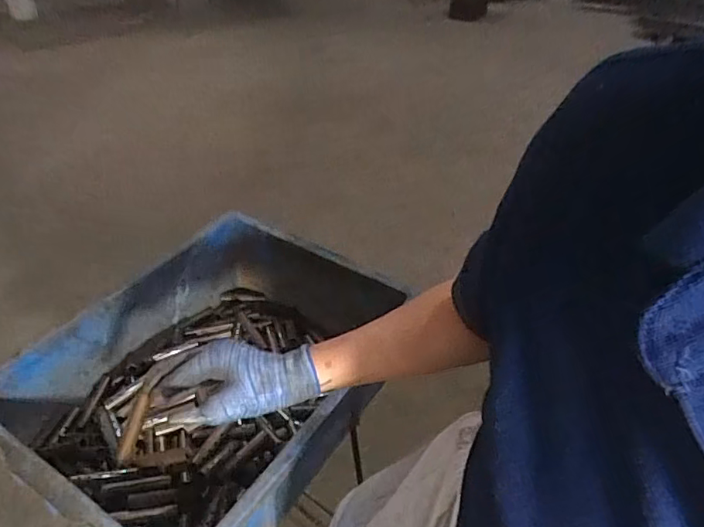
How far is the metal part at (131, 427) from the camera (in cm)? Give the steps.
Endpoints: (145, 391), (122, 463)
True size ≈ 7.4 cm
Size in the image = √((145 − 122)² + (463 − 391)²) = 76 px
Focal length ≈ 530 px
Distance = focal length × true size / size in the image = 530 × 7.4 / 76 = 51.6 cm
